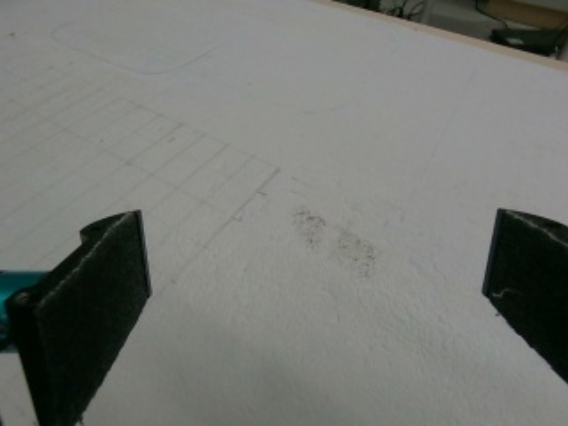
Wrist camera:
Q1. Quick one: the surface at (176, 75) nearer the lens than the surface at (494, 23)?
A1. yes

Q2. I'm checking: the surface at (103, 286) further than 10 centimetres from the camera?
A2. no

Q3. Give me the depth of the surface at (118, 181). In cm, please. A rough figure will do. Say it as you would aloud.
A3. twenty-two centimetres

